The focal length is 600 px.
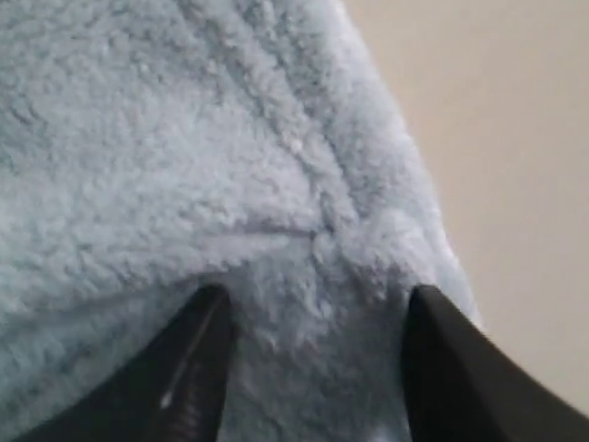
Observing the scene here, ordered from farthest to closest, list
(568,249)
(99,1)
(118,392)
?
(568,249) → (99,1) → (118,392)

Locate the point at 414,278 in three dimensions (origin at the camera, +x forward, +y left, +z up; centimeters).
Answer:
(12.3, -2.5, -1.2)

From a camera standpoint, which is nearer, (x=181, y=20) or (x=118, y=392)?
(x=118, y=392)

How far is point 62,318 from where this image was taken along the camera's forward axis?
118 millimetres

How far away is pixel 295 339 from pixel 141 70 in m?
0.06

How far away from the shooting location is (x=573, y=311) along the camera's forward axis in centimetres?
14.9

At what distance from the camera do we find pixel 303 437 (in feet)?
0.43

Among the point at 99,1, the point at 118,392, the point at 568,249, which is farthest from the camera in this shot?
the point at 568,249

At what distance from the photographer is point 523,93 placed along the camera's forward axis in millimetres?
126

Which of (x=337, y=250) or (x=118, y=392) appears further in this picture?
(x=337, y=250)

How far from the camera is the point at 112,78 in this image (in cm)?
11.0

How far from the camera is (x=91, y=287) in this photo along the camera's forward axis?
4.54 inches

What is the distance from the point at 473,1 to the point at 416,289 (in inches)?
2.30

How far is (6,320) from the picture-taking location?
116 millimetres

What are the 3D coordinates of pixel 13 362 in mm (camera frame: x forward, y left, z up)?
(119, 52, -26)

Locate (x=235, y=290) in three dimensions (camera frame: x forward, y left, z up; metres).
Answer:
(0.123, 0.012, -0.014)

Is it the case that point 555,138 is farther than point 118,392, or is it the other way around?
point 555,138

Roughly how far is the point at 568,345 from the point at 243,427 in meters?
0.08

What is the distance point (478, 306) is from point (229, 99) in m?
0.08

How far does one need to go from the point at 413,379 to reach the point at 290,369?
28 millimetres

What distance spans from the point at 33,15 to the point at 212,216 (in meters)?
0.05

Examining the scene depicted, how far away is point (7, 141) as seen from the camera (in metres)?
0.11

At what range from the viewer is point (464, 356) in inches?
3.55
